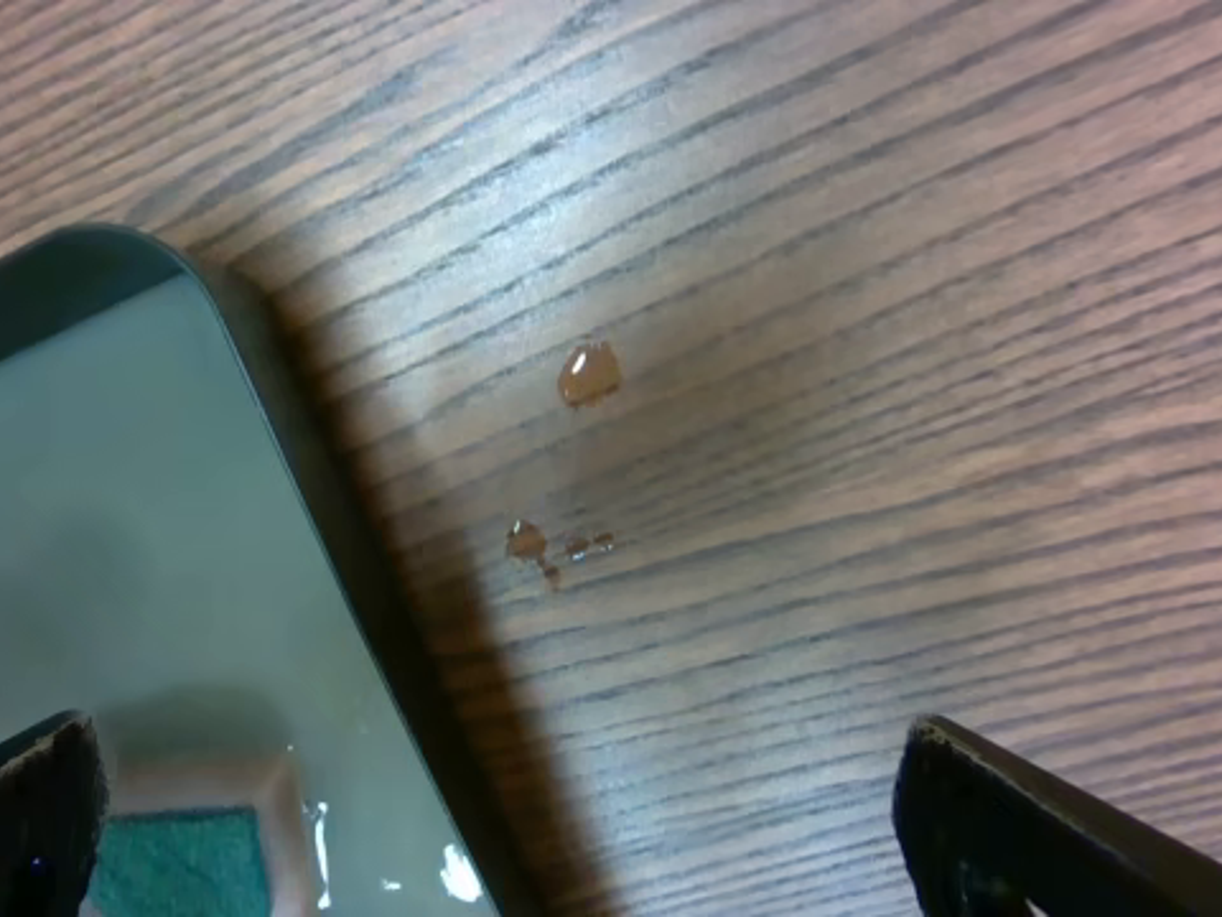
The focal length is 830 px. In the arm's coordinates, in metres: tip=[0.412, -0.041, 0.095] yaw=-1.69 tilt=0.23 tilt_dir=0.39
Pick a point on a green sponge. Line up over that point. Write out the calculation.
Green sponge: pixel (179, 857)
Spot straight below the gripper: (547, 509)
Gap right in the image: about -0.083 m
Gap up in the image: about -0.081 m
Image right, in the arm's axes = (cos(yaw), sin(yaw)) = (cos(-1.69), sin(-1.69)) = (-0.119, -0.993)
Image up, in the arm's axes = (-sin(yaw), cos(yaw)) = (0.993, -0.119)
Move = gap right * image right + gap up * image up = -0.083 * (-0.119, -0.993) + (-0.081) * (0.993, -0.119) = (-0.071, 0.092) m
New position = tip + move = (0.412, -0.041) + (-0.071, 0.092) = (0.341, 0.051) m
Length of the move = sqrt((-0.071)^2 + 0.092^2) = 0.116 m
Already lined up (within 0.02 m)? 0.116 >= 0.02, so no
